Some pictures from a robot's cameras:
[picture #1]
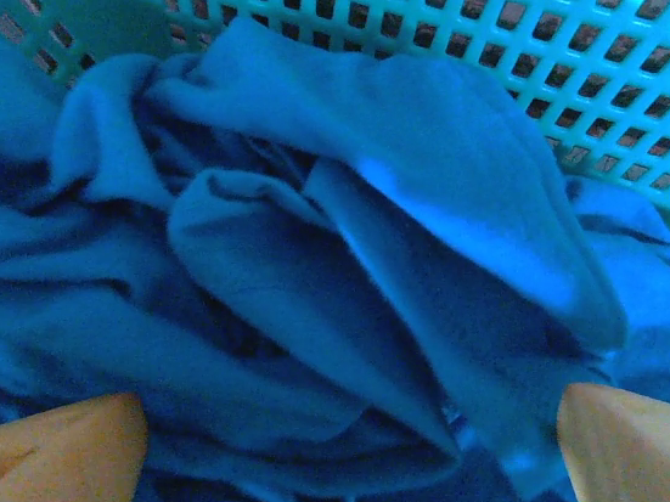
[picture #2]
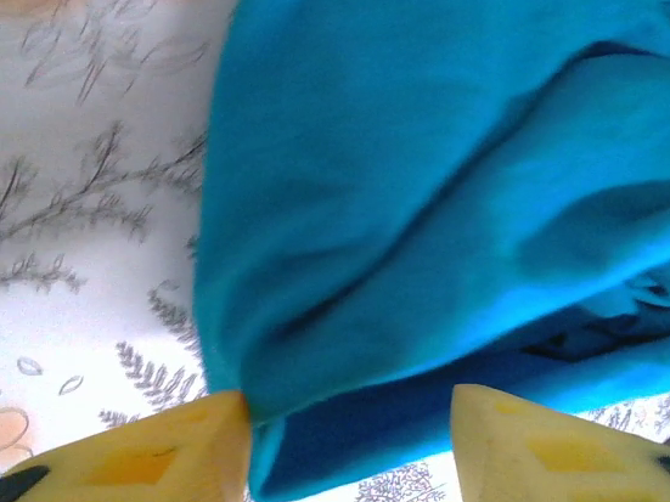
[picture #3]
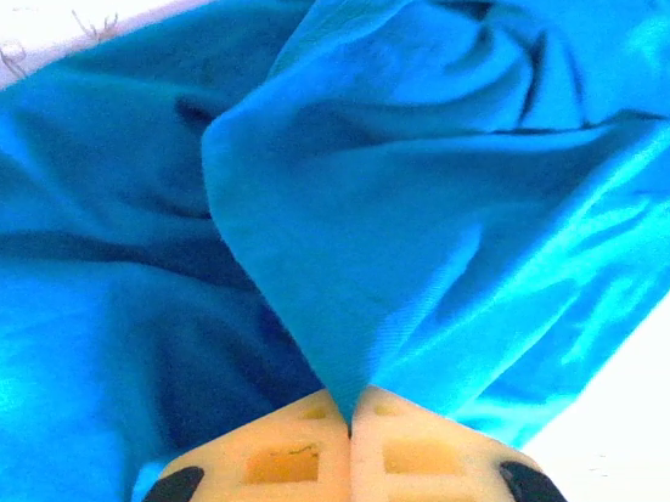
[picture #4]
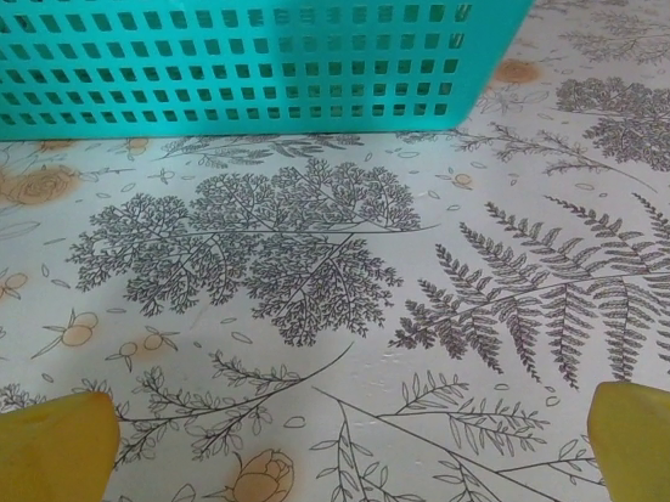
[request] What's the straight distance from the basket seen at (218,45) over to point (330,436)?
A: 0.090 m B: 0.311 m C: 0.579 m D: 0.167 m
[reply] D
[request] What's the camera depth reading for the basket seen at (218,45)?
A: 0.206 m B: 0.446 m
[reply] A
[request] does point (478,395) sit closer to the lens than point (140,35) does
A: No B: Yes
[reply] B
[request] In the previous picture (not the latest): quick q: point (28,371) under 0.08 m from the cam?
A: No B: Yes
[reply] A
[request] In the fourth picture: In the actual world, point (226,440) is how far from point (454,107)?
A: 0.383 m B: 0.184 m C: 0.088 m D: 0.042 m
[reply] B
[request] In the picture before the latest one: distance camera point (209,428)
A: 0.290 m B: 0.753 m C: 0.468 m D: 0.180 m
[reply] D
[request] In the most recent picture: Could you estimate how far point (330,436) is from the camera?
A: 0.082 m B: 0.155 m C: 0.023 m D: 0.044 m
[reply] B
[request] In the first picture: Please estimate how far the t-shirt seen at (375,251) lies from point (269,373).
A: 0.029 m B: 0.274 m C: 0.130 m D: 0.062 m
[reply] A
